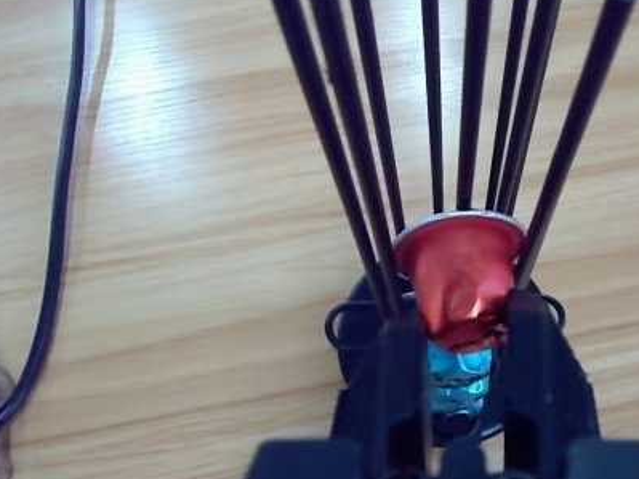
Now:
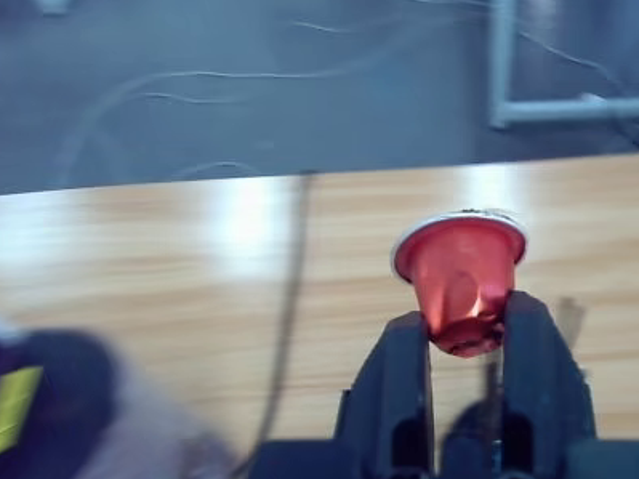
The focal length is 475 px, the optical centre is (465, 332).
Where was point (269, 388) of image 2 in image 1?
[53, 273]
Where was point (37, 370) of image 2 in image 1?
out of view
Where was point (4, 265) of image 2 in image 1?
out of view
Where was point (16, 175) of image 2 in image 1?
out of view
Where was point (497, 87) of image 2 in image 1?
out of view
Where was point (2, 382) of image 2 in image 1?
out of view
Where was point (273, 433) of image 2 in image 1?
[64, 342]
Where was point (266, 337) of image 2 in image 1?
[42, 193]
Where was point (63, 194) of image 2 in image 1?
out of view
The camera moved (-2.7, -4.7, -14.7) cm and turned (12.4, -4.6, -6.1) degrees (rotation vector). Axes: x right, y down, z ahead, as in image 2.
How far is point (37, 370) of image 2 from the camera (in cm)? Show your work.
Match in image 1: out of view, so can't triangulate
Depth ≈ 24.5 cm
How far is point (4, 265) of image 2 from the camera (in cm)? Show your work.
Match in image 1: out of view, so can't triangulate
Depth ≈ 49.2 cm
